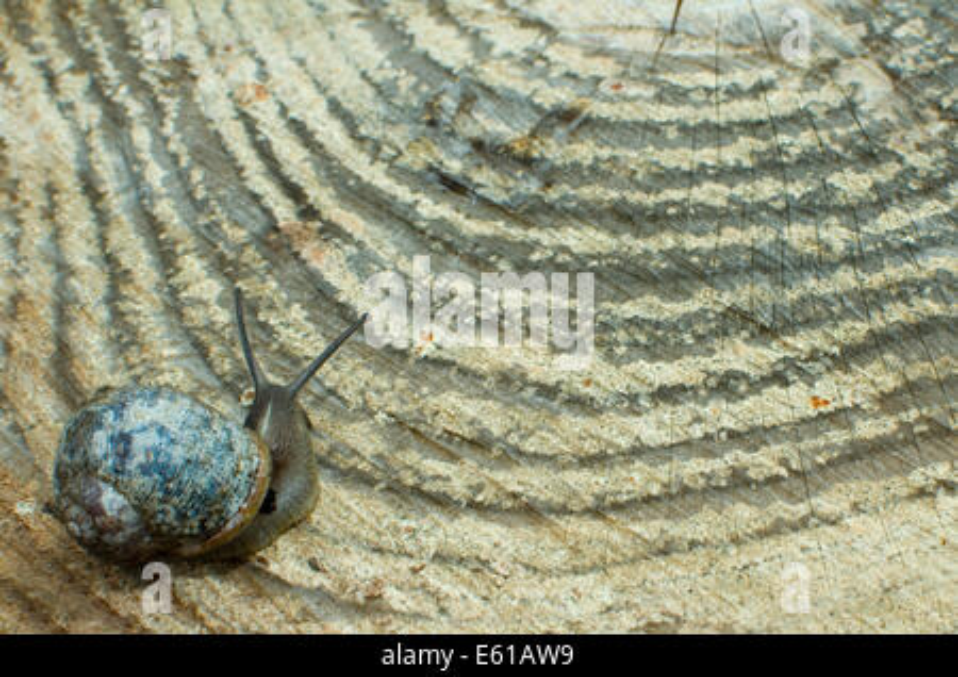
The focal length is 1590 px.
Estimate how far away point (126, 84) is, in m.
0.245
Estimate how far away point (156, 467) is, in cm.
19.9
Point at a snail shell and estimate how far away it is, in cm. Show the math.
Pixel: (188, 469)
Endpoints: (54, 501), (309, 439)
Span in pixels = √((309 − 54)² + (501 − 439)²) = 262 px
Real span ≈ 3.3 cm
Depth = focal length × real span ÷ span in pixels = 1590 × 3.3 ÷ 262 = 20.0 cm
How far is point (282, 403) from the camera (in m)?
0.211
